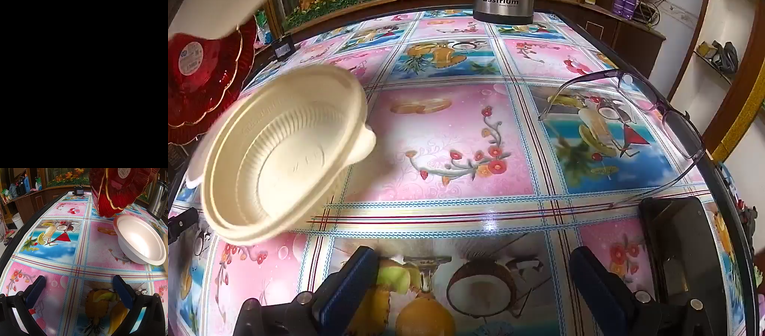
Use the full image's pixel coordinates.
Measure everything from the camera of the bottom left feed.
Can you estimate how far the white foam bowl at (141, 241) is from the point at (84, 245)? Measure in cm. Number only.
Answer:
15.1
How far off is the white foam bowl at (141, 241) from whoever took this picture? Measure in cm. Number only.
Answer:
16.7
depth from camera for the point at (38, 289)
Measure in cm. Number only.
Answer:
7.8
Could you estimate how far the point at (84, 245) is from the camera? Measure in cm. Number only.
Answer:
14.9
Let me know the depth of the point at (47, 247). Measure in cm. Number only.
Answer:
14.1
